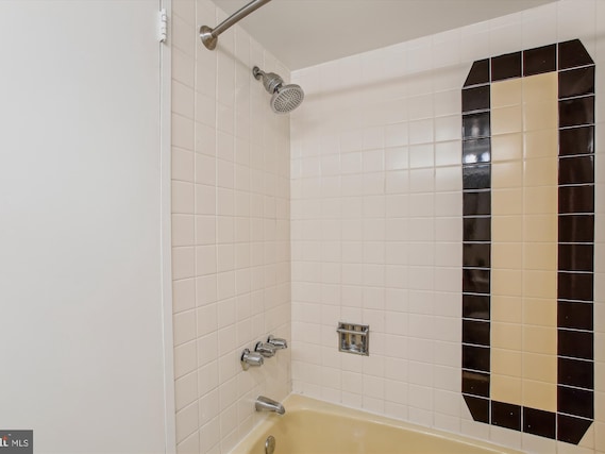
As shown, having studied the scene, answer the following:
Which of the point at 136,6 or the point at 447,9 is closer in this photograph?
the point at 136,6

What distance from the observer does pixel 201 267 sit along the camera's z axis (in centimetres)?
112

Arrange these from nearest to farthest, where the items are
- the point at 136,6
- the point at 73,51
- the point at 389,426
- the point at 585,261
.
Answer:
the point at 73,51 < the point at 136,6 < the point at 585,261 < the point at 389,426

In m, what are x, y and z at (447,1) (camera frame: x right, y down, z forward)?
(0.55, -0.85, 1.19)

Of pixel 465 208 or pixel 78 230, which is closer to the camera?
pixel 78 230

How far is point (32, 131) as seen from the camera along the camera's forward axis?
670mm

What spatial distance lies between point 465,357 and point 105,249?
142 centimetres

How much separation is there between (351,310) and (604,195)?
1.09 meters

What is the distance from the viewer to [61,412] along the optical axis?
720 millimetres

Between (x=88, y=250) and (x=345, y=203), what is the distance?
111cm

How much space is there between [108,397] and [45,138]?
655 mm

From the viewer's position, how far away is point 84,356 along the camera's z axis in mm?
761

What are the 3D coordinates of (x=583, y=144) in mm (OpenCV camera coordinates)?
(1045, -308, 1172)

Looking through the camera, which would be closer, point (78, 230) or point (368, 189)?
point (78, 230)

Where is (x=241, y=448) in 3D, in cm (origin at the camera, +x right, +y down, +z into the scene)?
(-25, 90, 127)

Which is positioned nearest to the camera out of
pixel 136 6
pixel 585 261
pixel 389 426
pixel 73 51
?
pixel 73 51

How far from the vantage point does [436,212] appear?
1.40 m

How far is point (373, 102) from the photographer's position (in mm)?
1512

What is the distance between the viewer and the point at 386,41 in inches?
56.9

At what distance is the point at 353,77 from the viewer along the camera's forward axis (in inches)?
61.3

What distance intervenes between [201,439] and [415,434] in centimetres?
92

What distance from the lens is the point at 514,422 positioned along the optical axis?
128cm

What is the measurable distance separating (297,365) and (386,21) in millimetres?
1689
